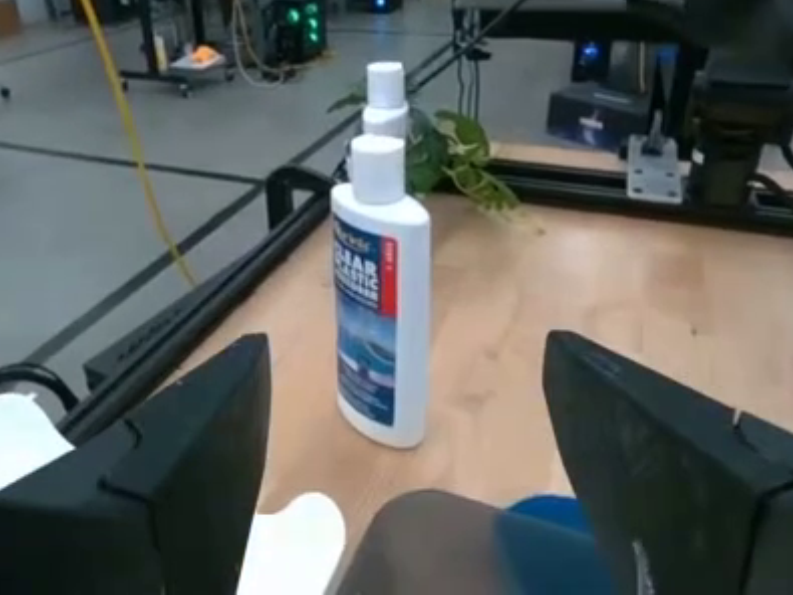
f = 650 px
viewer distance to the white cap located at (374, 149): 12.5 in.
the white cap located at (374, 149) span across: 1.1 in.
